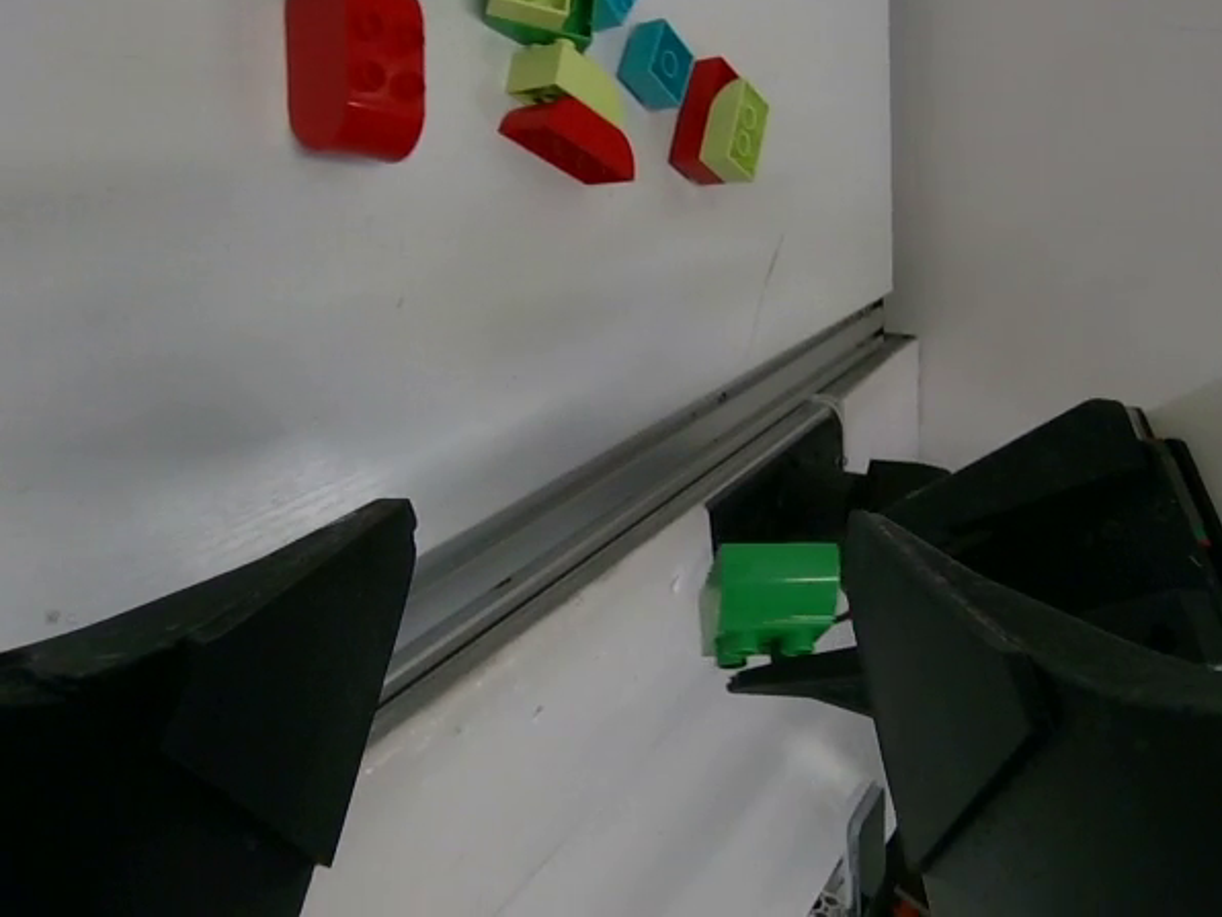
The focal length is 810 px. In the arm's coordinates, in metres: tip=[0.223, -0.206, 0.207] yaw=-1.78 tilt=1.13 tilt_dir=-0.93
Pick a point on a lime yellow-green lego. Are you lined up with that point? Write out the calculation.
Lime yellow-green lego: at (554, 70)
Going straight down, the gripper lands at: (154, 434)
Error right in the picture ≈ 0.154 m
Error up in the picture ≈ 0.146 m
Picture right, in the arm's axes = (cos(yaw), sin(yaw)) = (cos(-1.78), sin(-1.78)) = (-0.208, -0.978)
Picture up, in the arm's axes = (-sin(yaw), cos(yaw)) = (0.978, -0.208)
Move = error right · picture right + error up · picture up = 0.154 · (-0.208, -0.978) + 0.146 · (0.978, -0.208) = (0.111, -0.181) m
Target = tip + move = (0.223, -0.206) + (0.111, -0.181) = (0.334, -0.387) m
Length of the move = √(0.111² + (-0.181)²) = 0.212 m
Lined up (within 0.02 m)? 0.212 ≥ 0.02, so no
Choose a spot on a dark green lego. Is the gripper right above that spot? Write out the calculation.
Dark green lego: at (577, 29)
Going straight down, the gripper lands at: (154, 434)
Error right in the picture ≈ 0.176 m
Error up in the picture ≈ 0.170 m
Picture right, in the arm's axes = (cos(yaw), sin(yaw)) = (cos(-1.78), sin(-1.78)) = (-0.208, -0.978)
Picture up, in the arm's axes = (-sin(yaw), cos(yaw)) = (0.978, -0.208)
Move = error right · picture right + error up · picture up = 0.176 · (-0.208, -0.978) + 0.170 · (0.978, -0.208) = (0.130, -0.207) m
Target = tip + move = (0.223, -0.206) + (0.130, -0.207) = (0.353, -0.413) m
Length of the move = √(0.130² + (-0.207)²) = 0.244 m
Lined up (within 0.02 m)? 0.244 ≥ 0.02, so no
